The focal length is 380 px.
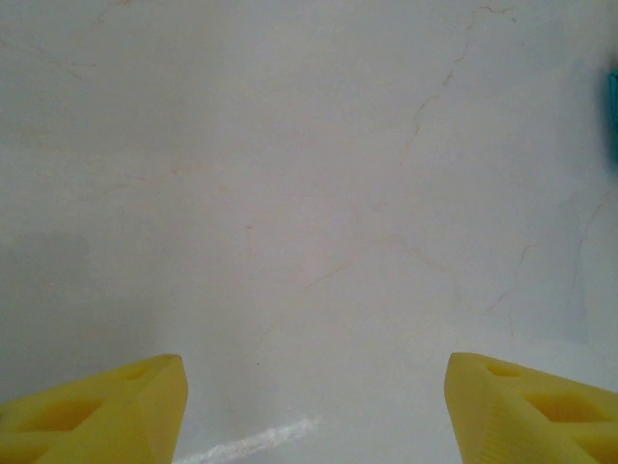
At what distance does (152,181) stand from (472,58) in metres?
0.27

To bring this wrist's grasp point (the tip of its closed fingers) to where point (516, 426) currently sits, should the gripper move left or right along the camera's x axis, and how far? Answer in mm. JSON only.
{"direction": "right", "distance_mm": 33}

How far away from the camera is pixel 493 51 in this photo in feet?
1.05

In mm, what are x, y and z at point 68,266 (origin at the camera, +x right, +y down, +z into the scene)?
(-89, 13, 138)

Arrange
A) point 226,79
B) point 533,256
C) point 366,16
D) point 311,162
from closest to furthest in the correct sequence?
point 226,79 → point 311,162 → point 366,16 → point 533,256

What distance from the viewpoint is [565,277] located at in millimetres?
375

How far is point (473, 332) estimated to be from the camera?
27.8 cm

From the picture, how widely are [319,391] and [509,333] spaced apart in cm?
19.3

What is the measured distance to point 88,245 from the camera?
0.14 metres

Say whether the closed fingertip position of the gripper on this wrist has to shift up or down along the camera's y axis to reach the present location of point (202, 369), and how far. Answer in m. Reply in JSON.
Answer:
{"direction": "down", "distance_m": 0.025}

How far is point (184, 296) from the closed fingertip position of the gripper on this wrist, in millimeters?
88

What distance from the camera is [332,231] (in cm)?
20.9

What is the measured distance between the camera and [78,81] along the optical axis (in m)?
0.14

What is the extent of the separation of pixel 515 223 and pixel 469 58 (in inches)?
5.58

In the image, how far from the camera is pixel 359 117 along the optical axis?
22.6 cm

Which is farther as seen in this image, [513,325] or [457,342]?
[513,325]

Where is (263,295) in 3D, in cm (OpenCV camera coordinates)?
(-2.2, 3.1, 18.3)

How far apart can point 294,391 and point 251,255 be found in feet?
0.24

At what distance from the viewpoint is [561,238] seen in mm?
375

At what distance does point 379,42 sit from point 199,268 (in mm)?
181

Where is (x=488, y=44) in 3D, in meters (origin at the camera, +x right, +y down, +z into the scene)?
(0.150, -0.157, 0.317)

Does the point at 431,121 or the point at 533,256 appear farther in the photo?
the point at 533,256

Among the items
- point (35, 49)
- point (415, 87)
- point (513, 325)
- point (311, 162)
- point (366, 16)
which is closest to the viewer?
point (35, 49)

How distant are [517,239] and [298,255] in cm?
22.5

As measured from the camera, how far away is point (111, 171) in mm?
149

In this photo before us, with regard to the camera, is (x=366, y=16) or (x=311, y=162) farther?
(x=366, y=16)

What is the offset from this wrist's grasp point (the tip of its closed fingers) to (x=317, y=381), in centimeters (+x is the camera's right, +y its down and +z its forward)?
(0.2, 4.3, 10.3)
